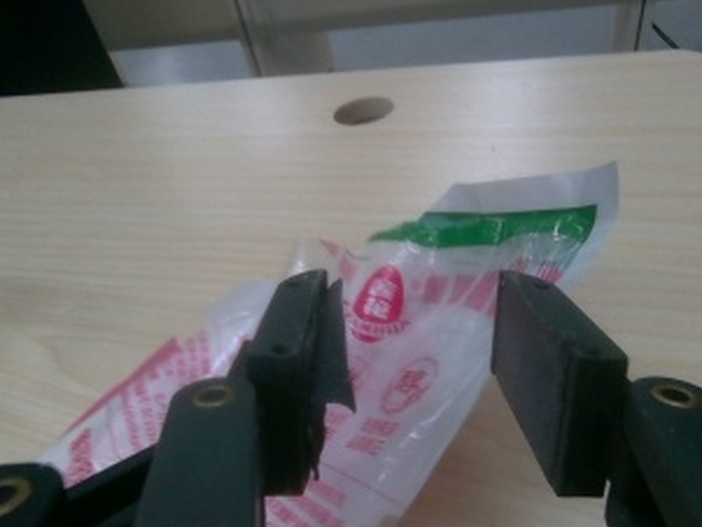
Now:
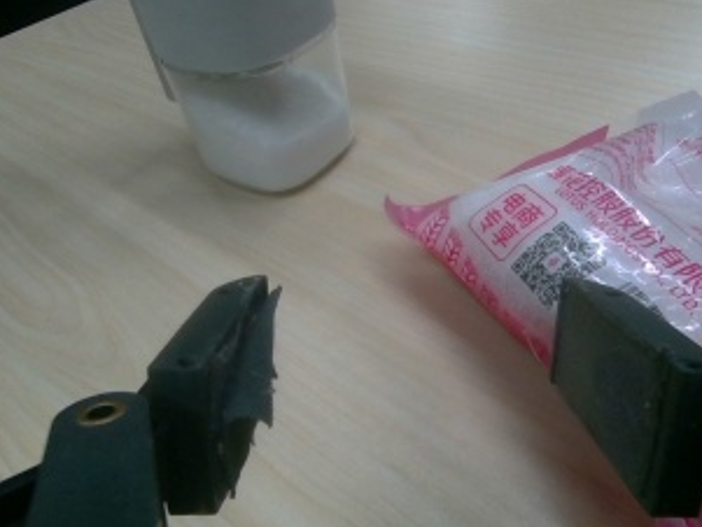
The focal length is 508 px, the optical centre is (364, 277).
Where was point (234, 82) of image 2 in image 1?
out of view
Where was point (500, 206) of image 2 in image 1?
hidden
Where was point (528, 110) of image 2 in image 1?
[171, 294]
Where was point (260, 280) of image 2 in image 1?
on the gripper
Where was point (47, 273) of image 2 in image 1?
out of view
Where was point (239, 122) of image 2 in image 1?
out of view
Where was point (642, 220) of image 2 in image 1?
hidden
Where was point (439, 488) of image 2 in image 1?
out of view
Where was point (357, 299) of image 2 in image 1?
out of view
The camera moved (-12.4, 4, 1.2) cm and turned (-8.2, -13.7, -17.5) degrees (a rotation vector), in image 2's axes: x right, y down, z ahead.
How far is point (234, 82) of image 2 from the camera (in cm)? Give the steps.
In image 1: out of view, so can't triangulate
Depth ≈ 21.9 cm
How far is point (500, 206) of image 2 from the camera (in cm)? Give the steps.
In image 1: hidden, so can't triangulate
Depth ≈ 17.5 cm
